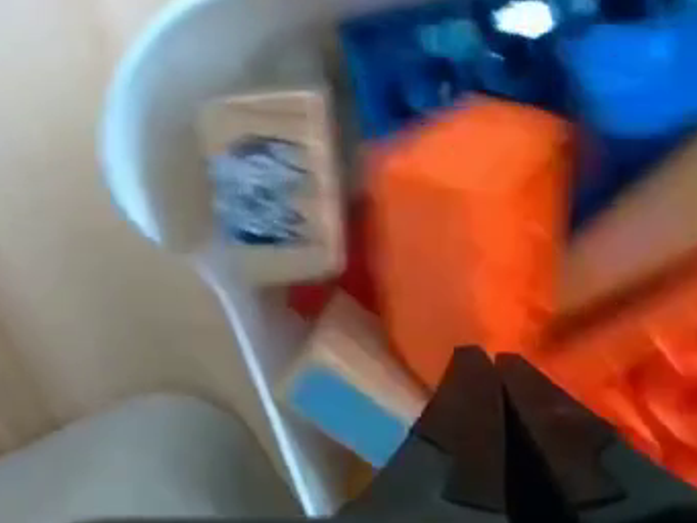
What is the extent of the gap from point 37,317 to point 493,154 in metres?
0.123

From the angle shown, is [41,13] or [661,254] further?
[41,13]

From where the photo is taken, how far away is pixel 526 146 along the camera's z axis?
10.7 centimetres

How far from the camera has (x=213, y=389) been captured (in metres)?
0.177

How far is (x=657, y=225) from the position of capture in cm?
10.2

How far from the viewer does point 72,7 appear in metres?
0.151

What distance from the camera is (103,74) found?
0.155 metres

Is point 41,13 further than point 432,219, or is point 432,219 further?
point 41,13

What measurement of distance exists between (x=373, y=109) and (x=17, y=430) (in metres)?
0.128

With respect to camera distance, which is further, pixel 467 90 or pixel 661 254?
pixel 467 90

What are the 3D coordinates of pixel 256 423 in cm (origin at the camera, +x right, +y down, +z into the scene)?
(-2.4, 4.3, 18.0)

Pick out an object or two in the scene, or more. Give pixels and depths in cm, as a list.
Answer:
- upright orange block (471, 244): 10.4 cm

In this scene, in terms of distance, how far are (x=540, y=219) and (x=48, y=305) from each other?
0.404ft

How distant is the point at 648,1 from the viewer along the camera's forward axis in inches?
4.71

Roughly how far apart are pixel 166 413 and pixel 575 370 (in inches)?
4.24

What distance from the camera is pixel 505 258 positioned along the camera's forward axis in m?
0.106

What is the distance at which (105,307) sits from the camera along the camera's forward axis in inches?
6.74

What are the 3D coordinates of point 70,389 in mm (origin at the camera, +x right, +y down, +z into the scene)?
(-70, 32, 178)
